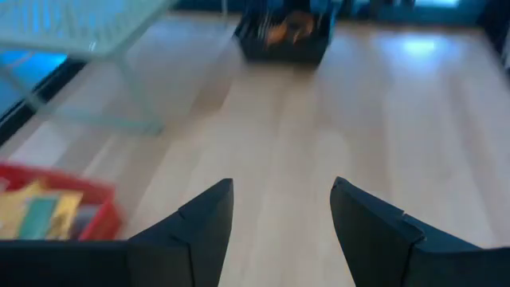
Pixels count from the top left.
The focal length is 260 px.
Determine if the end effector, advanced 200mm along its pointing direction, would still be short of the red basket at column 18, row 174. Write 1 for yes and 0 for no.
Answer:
0
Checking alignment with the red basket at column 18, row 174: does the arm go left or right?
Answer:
Going by the photo, left.
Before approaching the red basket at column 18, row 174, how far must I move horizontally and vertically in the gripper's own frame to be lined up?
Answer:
Move the gripper 267mm left and 68mm down.
